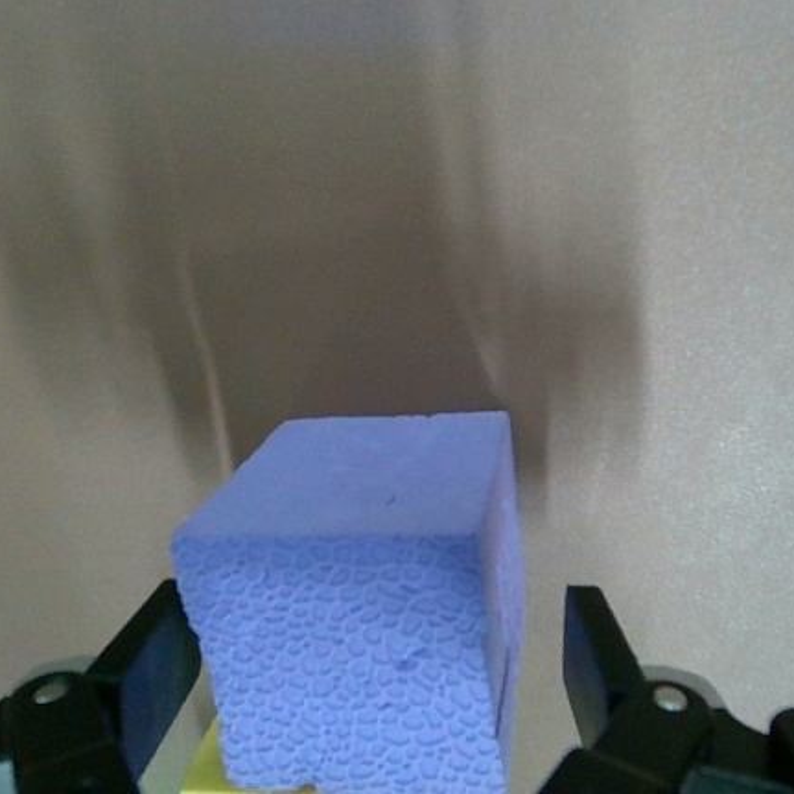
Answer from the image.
the purple block located at 369,649 camera range (cm) = 12
